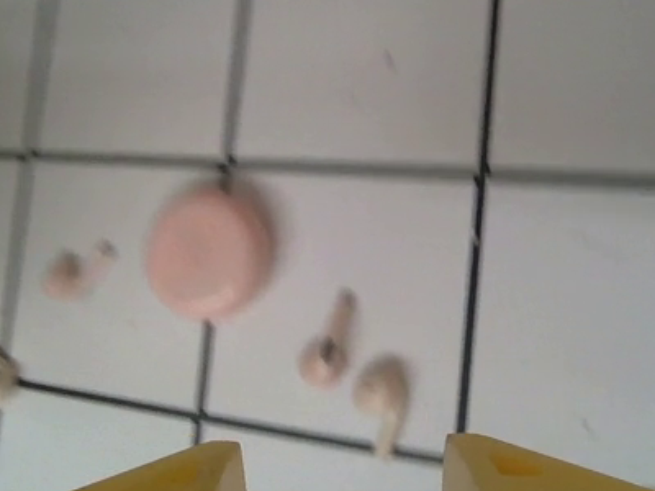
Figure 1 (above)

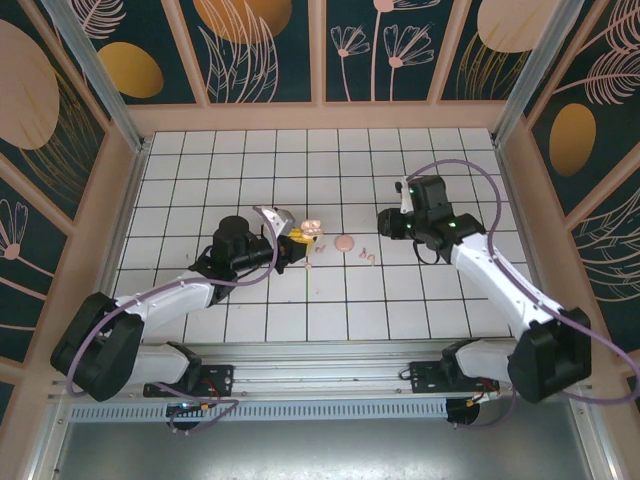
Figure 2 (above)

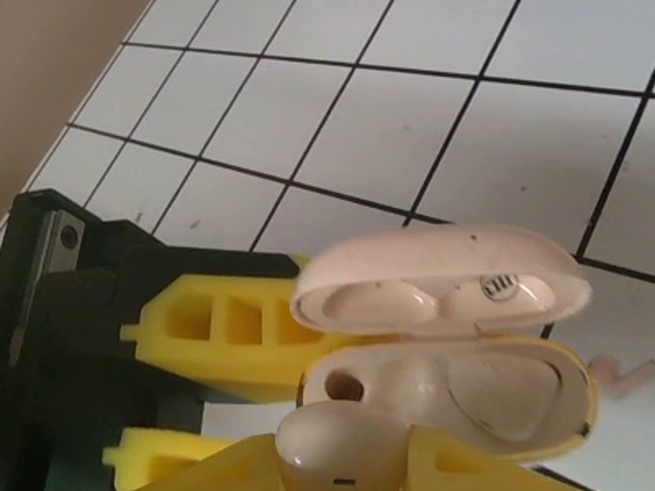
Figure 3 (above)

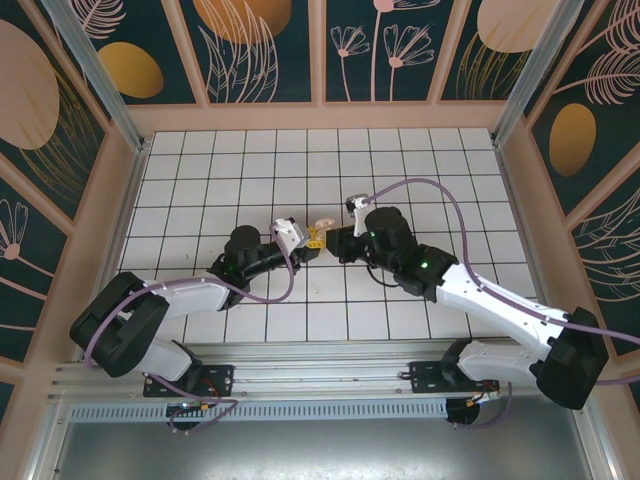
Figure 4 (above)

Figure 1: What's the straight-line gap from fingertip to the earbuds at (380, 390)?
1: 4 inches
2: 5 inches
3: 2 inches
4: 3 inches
2
